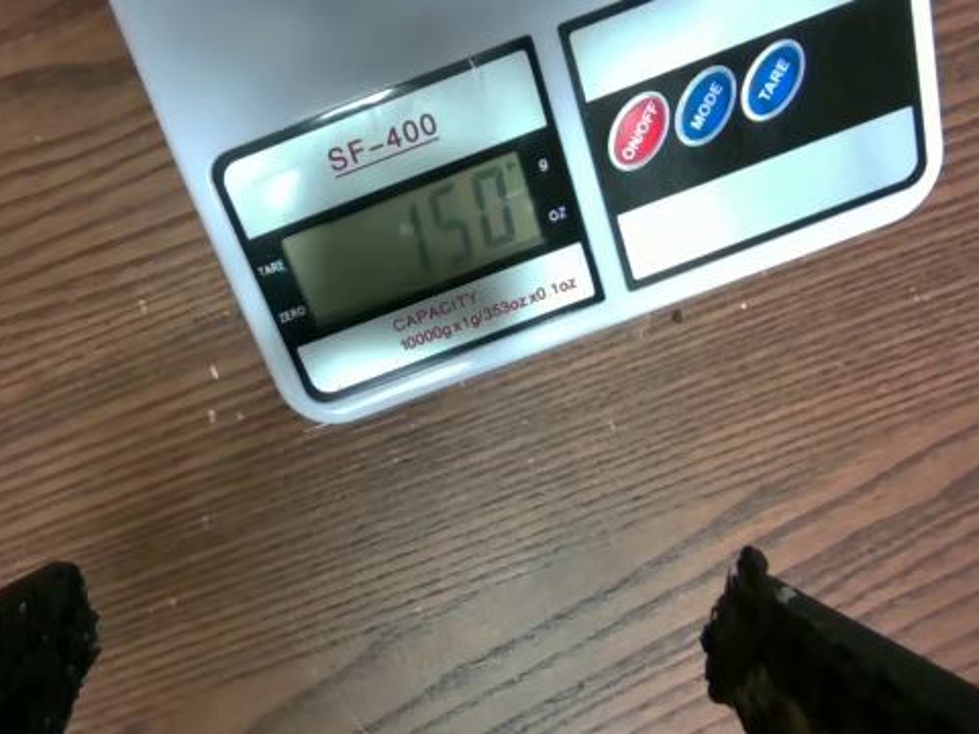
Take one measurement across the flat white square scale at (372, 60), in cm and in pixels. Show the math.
True size ≈ 15.2 cm
Edges: (200, 212), (908, 212)
Apparent size = 908 − 200 = 708 px
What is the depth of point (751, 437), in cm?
16.7
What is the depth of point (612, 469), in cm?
16.8
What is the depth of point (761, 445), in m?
0.168
